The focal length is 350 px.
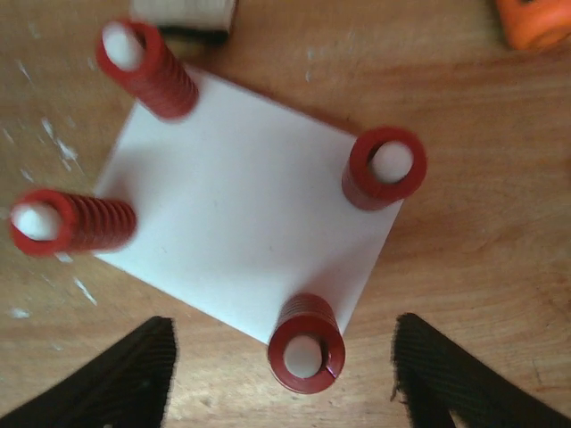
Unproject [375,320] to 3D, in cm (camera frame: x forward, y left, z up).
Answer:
(19.4, -5.2, -6.1)

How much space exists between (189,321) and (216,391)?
0.043 m

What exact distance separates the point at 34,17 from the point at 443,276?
0.304 meters

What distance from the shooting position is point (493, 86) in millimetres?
198

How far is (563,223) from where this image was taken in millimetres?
189

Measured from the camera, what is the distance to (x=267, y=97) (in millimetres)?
209

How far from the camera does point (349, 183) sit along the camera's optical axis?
156mm

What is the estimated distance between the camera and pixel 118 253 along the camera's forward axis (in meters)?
0.194

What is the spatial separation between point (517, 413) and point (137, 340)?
7.2 centimetres

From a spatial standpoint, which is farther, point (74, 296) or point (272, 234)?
point (74, 296)

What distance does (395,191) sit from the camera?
0.133 m

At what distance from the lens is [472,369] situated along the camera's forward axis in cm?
6.2

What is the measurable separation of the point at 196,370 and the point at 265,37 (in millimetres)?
204

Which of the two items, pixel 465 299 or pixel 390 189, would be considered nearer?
pixel 390 189

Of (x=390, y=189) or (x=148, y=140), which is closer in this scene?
(x=390, y=189)

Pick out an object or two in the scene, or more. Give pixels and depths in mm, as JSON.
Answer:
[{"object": "large spring", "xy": [306, 349], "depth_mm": 126}, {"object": "white plate", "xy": [240, 222], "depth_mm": 189}]

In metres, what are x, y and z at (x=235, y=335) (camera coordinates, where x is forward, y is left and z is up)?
(0.200, 0.027, -0.071)

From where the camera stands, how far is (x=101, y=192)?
198 millimetres
